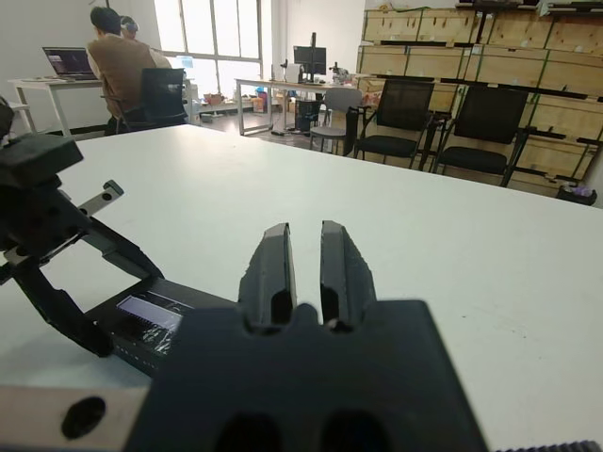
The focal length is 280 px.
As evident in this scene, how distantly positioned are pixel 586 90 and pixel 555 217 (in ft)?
7.992

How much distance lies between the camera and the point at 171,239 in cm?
31.7

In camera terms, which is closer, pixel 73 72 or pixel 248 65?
pixel 73 72

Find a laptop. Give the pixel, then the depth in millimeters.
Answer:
(67, 62), 2122 millimeters

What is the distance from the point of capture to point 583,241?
1.275 ft

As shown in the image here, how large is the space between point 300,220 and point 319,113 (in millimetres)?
3532

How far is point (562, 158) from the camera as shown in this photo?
212.6 cm

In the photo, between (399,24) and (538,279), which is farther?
(399,24)

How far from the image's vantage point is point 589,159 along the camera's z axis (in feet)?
6.686

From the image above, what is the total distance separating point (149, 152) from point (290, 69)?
3.311 metres

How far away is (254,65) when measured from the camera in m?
4.571

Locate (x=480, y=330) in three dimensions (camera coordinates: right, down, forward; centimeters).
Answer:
(13.9, 7.4, 23.0)

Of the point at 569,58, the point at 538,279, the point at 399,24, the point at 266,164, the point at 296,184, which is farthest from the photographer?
the point at 399,24

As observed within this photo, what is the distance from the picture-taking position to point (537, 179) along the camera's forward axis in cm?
226.1

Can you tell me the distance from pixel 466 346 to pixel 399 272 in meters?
0.096

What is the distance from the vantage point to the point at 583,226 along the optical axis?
0.428m

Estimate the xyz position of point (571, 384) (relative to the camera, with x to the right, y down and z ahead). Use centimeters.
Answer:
(18.3, 10.1, 19.1)

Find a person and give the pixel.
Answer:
[119, 67]

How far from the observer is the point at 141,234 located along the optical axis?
322 millimetres
